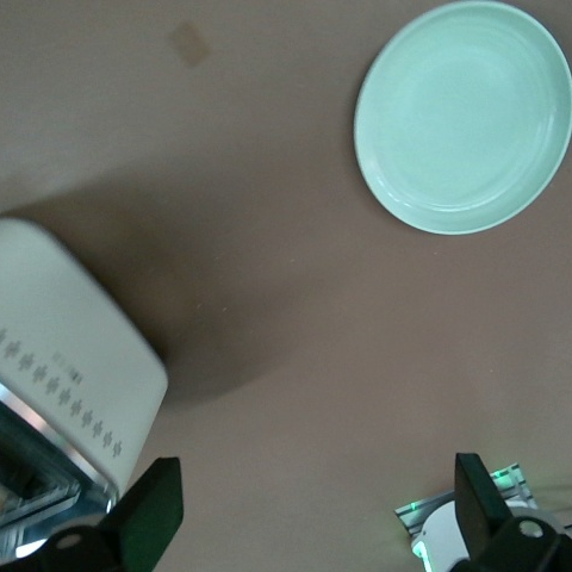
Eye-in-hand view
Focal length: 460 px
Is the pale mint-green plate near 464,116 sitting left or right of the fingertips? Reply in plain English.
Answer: Aligning the TCP with the pale mint-green plate near 464,116 requires a shift to the right.
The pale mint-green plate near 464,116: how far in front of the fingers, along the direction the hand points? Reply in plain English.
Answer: Only counting the approach direction, the pale mint-green plate near 464,116 is forward of the fingertip plane by 28.0 cm.
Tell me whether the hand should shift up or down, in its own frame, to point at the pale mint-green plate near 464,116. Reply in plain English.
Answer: For pointing at the pale mint-green plate near 464,116, the required vertical shift in the gripper's frame is up.
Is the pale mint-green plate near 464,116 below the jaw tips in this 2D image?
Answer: No.
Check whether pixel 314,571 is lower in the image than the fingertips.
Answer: Yes.
